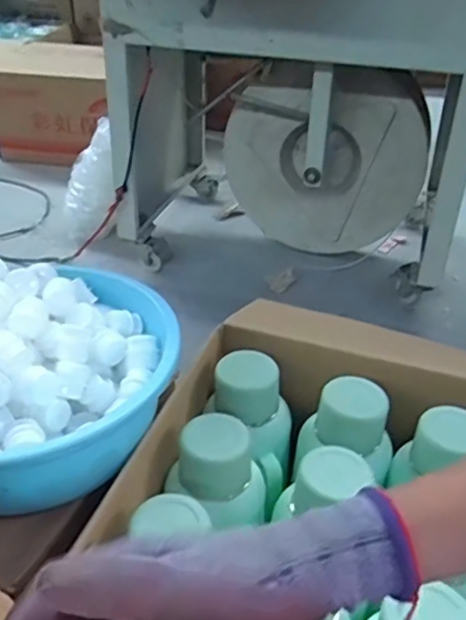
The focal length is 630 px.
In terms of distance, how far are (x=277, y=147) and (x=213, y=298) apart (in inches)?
15.88

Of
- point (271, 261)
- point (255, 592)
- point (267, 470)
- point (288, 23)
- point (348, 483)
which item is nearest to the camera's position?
point (255, 592)

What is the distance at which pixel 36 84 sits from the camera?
1.854 m

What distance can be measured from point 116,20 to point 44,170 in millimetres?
948

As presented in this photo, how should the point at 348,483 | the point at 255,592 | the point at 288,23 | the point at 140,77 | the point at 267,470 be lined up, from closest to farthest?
the point at 255,592 → the point at 348,483 → the point at 267,470 → the point at 288,23 → the point at 140,77

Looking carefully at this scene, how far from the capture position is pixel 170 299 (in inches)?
63.17

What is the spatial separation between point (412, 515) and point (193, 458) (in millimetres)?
448

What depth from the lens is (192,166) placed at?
190.3 centimetres

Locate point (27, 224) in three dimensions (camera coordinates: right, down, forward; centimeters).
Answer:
(-57.1, -23.8, 173.7)

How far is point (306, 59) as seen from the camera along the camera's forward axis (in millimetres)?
1216

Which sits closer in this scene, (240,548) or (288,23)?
(240,548)

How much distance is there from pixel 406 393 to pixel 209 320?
2.579 feet

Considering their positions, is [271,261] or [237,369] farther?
[271,261]

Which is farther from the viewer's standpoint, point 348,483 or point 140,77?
point 140,77

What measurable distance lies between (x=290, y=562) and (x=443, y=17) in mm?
982

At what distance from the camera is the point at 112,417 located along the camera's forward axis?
67.5 cm

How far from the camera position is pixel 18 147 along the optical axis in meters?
2.065

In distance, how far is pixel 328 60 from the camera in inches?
47.17

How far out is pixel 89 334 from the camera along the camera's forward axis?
0.768 meters

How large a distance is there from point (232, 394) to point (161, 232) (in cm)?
84.2

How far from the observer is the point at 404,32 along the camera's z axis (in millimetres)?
1073

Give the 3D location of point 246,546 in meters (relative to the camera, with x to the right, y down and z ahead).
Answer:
(0.006, 0.104, 0.277)

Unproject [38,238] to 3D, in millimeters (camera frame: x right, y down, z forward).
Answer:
(-525, -193, 1684)
